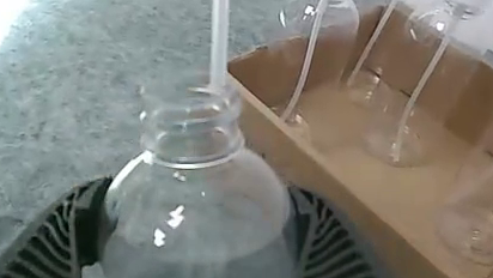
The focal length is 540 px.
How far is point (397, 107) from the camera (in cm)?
36.1
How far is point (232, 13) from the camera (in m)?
0.45
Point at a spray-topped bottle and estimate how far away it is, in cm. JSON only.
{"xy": [402, 128], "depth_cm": 33.6}
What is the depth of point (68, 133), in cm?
31.9
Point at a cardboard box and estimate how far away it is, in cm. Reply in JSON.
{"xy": [394, 203], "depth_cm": 31.7}
